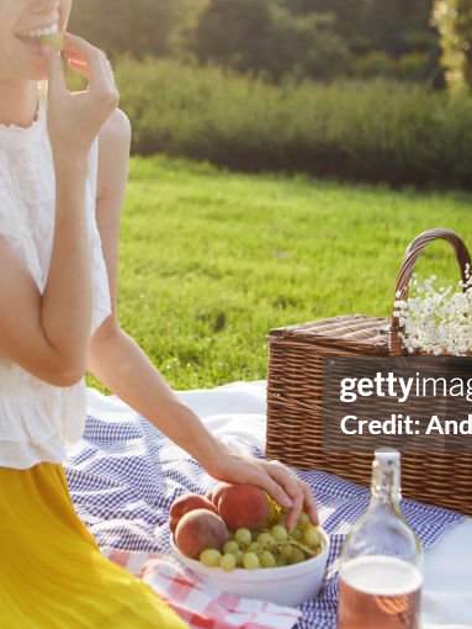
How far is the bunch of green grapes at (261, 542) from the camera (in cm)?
269.9
